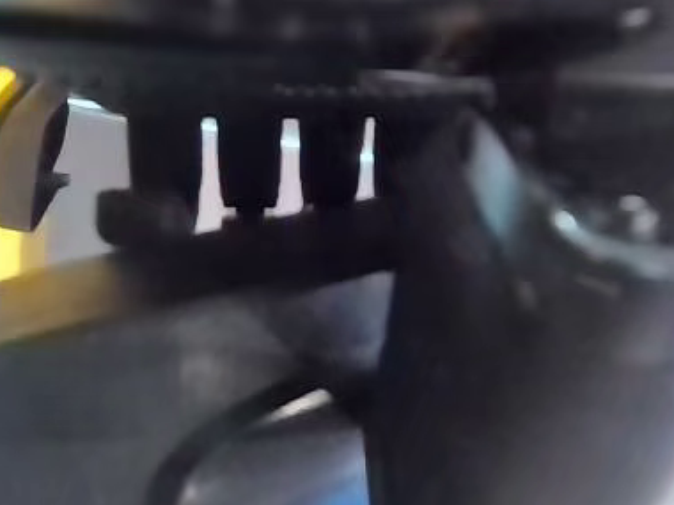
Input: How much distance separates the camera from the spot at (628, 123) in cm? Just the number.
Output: 5.0
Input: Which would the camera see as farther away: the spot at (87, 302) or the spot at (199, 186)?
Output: spot at (199, 186)
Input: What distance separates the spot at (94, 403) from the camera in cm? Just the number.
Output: 7.4
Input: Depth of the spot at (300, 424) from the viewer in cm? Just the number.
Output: 8.0
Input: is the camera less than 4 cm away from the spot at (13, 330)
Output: no
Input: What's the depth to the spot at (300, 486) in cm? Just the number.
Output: 8.2
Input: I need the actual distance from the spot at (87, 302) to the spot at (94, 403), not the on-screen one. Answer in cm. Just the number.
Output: 1.4
